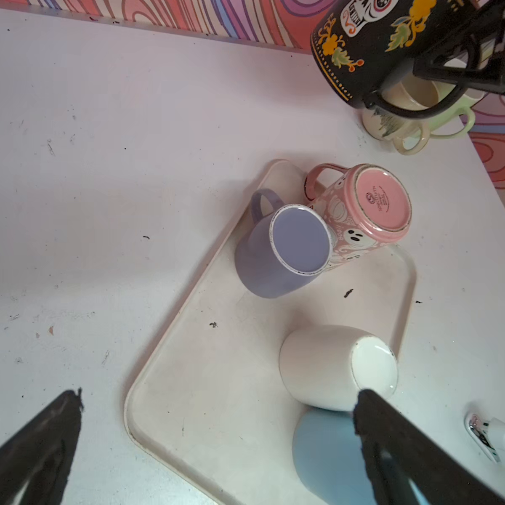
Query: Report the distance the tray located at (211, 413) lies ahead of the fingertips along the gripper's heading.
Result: About 0.130 meters
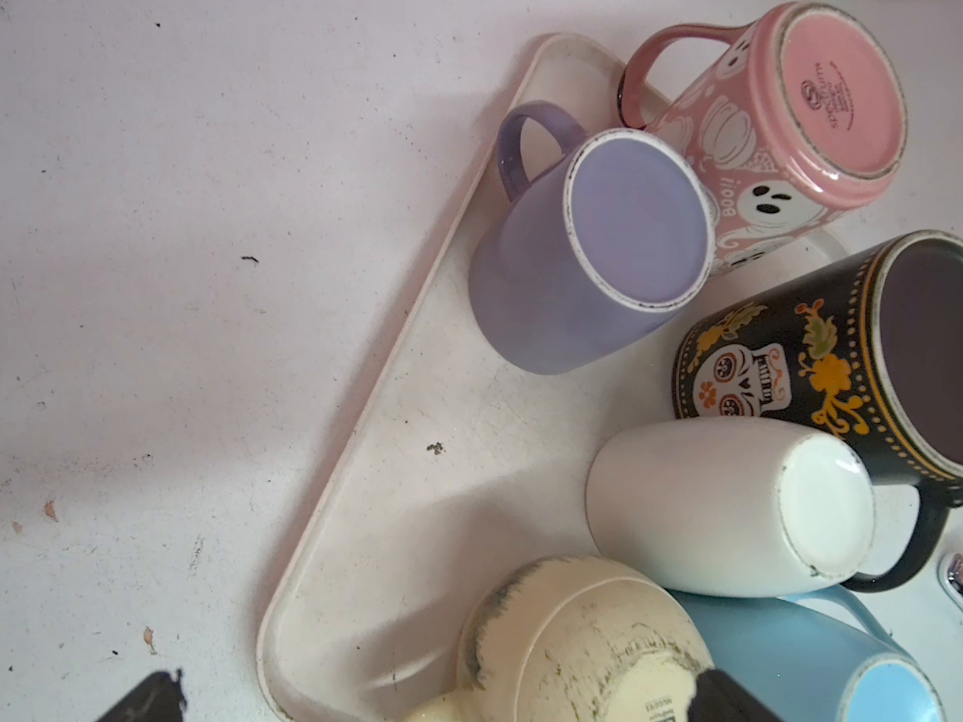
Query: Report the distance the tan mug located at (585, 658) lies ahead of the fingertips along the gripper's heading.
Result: About 0.064 meters
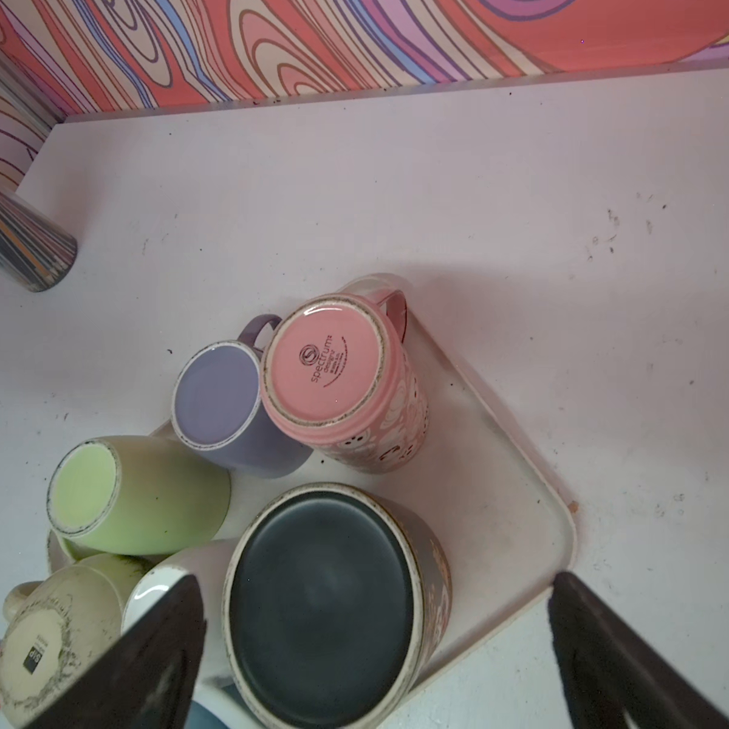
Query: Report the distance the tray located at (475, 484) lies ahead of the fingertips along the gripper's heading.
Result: About 0.163 meters
